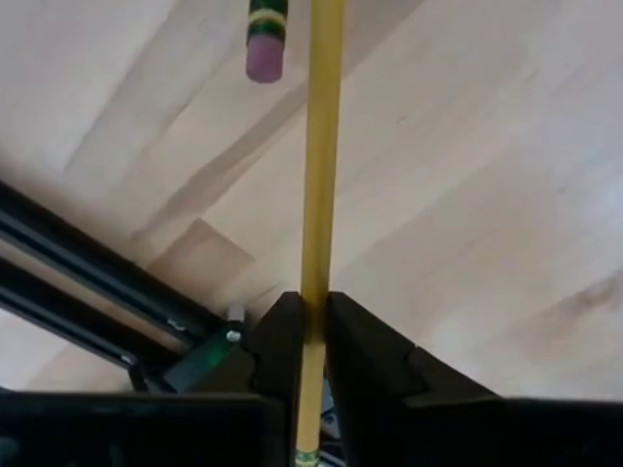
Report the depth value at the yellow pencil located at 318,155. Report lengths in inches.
Around 3.5in.
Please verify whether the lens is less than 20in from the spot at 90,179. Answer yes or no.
Yes
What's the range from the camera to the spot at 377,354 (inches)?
Roughly 2.8in from the viewpoint.
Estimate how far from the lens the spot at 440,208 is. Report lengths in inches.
It's 10.4in away.
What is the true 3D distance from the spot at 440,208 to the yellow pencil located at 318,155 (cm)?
Approximately 18.9cm.
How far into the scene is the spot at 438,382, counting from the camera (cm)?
Around 6.2cm.
